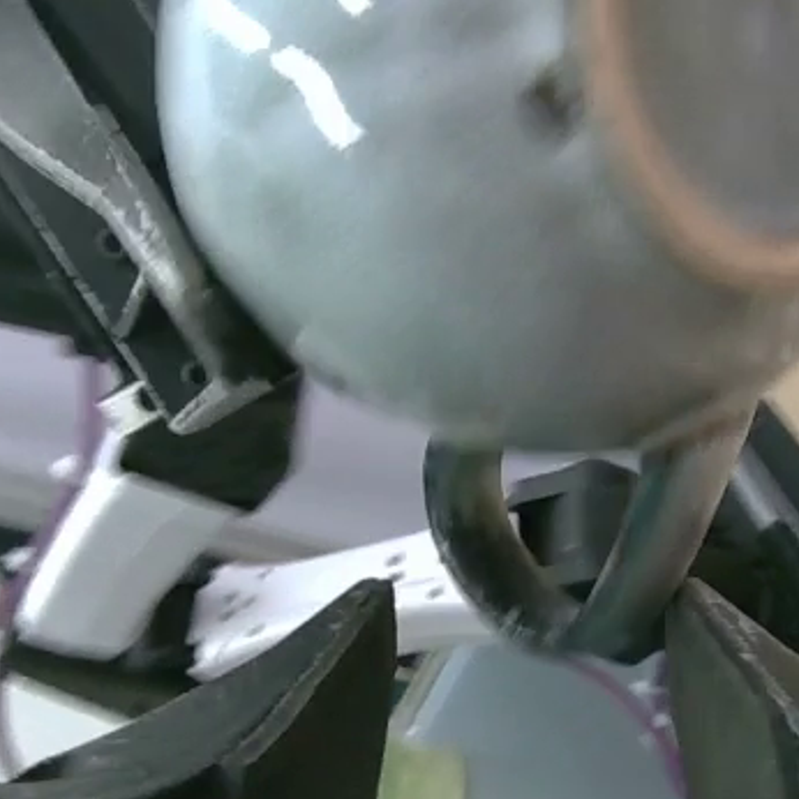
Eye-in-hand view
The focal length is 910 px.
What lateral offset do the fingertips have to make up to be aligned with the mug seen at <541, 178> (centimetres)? Seen from the wrist camera, the mug seen at <541, 178> is offset from the fingertips by 0.2 centimeters right.
